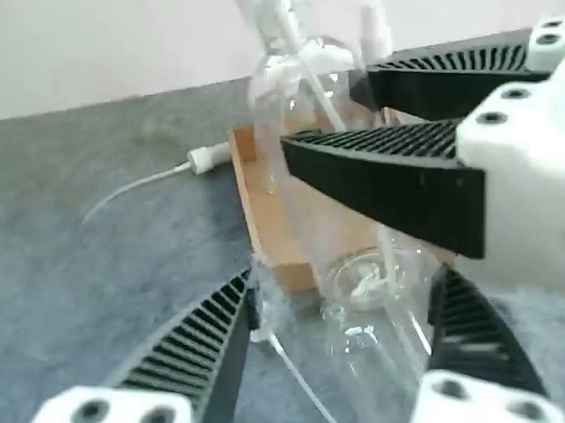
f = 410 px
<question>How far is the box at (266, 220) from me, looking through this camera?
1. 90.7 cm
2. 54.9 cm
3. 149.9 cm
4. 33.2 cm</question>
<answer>4</answer>
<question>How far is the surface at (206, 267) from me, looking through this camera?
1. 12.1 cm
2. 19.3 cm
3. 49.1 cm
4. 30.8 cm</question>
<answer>4</answer>
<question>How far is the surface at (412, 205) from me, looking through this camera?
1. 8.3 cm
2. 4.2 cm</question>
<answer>1</answer>
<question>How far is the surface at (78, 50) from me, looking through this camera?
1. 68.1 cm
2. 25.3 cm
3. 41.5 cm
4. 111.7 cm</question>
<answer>3</answer>
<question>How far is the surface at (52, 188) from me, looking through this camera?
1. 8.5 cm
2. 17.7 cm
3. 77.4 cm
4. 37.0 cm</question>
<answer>4</answer>
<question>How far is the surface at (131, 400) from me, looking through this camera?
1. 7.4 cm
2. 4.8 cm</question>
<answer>1</answer>
